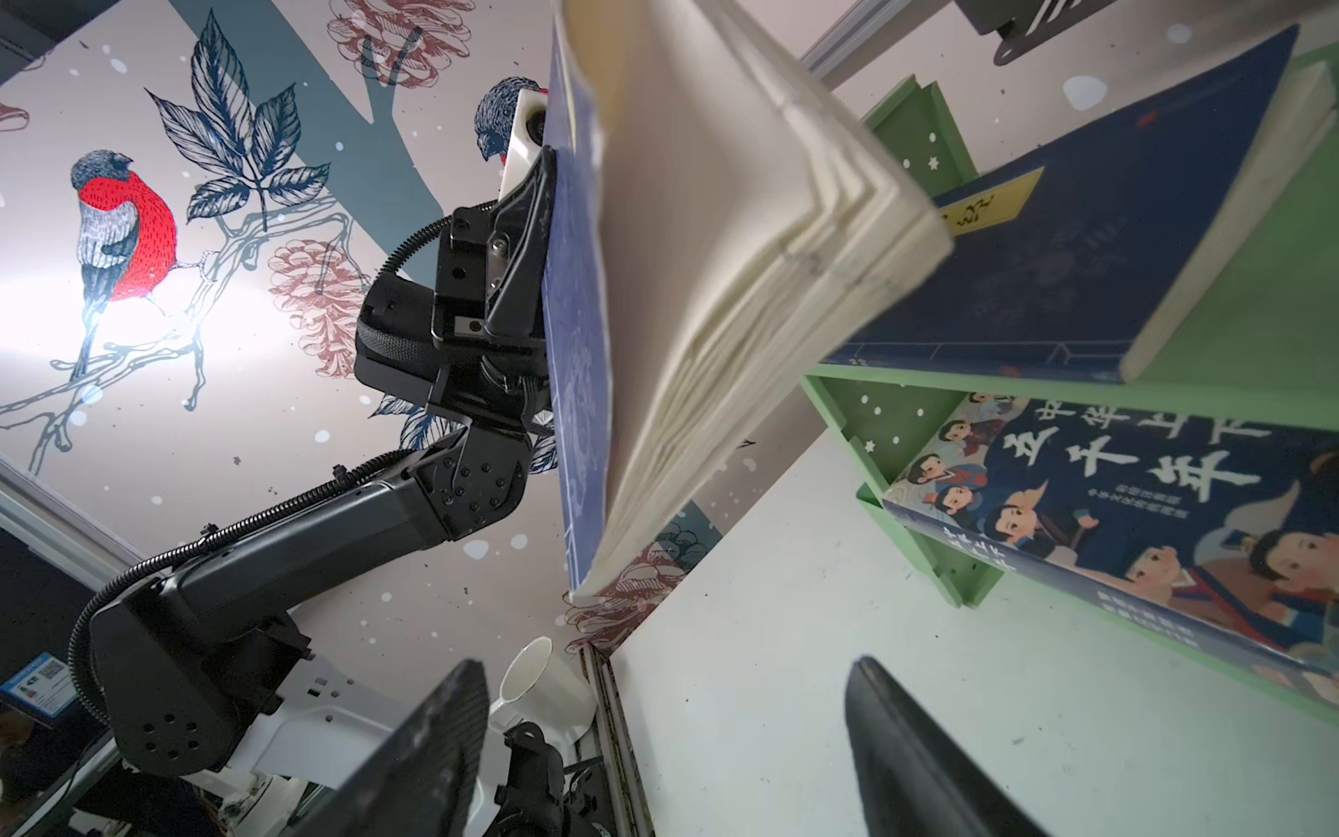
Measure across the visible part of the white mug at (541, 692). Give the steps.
Actual size ≈ 12.6 cm
Endpoints: (503, 676), (593, 714)
Size in the image = sqrt((593 - 503)^2 + (714 - 676)^2) = 98 px
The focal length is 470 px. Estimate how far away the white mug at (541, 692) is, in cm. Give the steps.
Distance from the camera = focal length * actual size / size in the image = 470 * 12.6 / 98 = 60.4 cm
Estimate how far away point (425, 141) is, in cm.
61.7
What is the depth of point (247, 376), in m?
0.595
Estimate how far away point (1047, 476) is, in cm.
28.0
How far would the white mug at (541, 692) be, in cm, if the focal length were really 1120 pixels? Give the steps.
Distance from the camera = focal length * actual size / size in the image = 1120 * 12.6 / 98 = 144.0 cm
